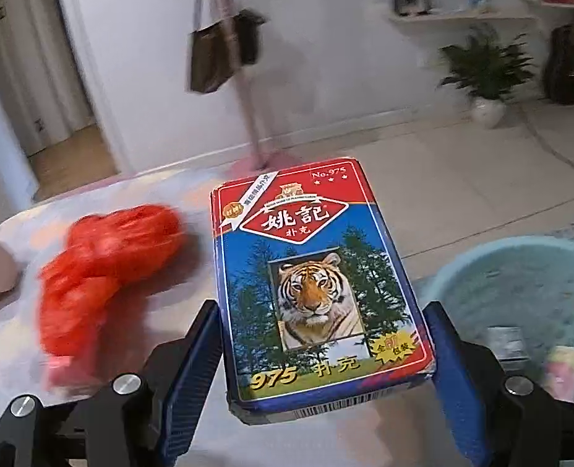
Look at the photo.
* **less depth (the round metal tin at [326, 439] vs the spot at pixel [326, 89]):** not in the image
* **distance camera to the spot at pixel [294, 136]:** 1878 millimeters
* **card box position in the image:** [323, 285]
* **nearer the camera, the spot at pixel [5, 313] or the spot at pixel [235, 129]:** the spot at pixel [5, 313]
